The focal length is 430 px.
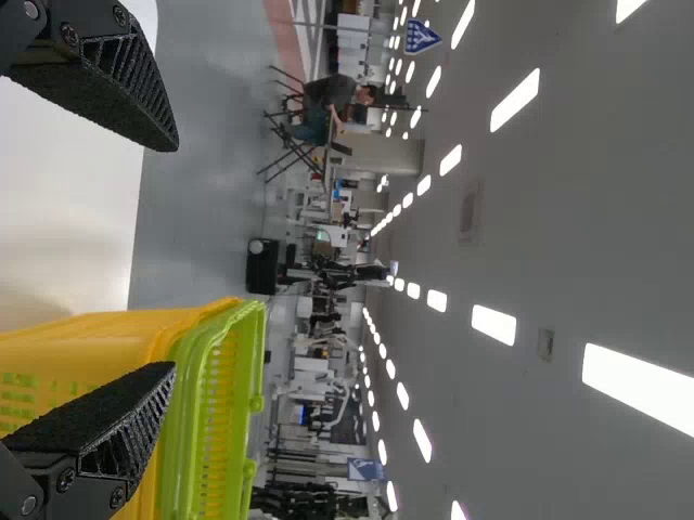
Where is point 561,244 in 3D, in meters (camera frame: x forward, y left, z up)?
(3.344, -1.696, 0.092)

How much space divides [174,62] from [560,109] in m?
3.017

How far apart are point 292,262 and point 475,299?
224.9cm

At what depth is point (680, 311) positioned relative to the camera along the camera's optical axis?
2.131 meters

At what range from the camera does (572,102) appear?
11.074 feet

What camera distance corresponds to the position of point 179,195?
8.409 ft

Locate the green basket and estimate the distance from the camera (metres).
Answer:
(217, 400), 0.522 metres

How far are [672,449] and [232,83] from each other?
371.5cm

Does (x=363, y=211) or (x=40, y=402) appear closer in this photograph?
(x=40, y=402)

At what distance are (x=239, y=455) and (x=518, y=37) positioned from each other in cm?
520.8

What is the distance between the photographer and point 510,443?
12.741ft

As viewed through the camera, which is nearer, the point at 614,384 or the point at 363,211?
the point at 614,384

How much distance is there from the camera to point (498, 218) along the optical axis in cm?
469.2

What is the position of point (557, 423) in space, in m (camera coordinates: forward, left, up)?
(3.141, -1.574, -1.245)

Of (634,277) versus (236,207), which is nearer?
(634,277)

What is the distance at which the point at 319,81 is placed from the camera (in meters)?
4.571

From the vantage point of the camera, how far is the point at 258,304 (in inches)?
20.30

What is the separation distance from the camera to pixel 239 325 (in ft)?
1.715
